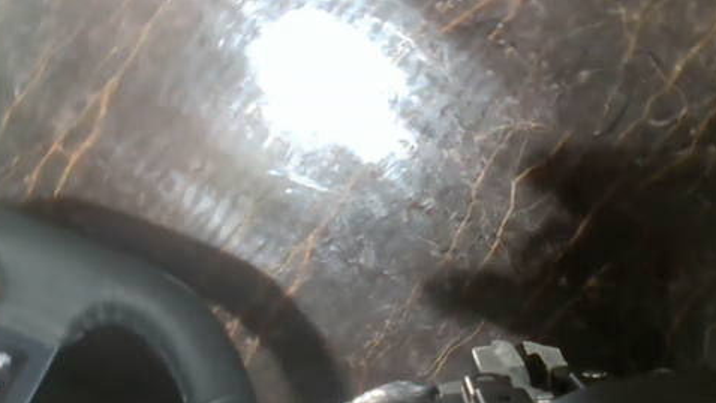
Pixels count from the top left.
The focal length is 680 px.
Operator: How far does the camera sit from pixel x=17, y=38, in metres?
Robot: 0.411 metres
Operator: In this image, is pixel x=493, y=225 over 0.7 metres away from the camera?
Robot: No
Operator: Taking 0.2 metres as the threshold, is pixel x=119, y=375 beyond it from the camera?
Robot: Yes
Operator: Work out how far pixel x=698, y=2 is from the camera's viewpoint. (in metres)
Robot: 0.377 metres
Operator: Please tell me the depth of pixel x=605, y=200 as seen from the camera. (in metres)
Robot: 0.394 metres
